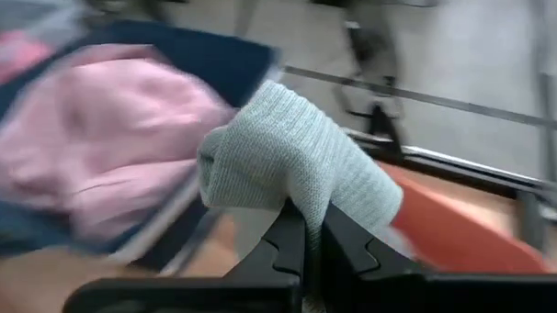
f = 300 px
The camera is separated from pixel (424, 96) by 1.80 metres.
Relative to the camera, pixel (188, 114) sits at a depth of 0.31 metres.
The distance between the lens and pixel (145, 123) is 0.28 metres.
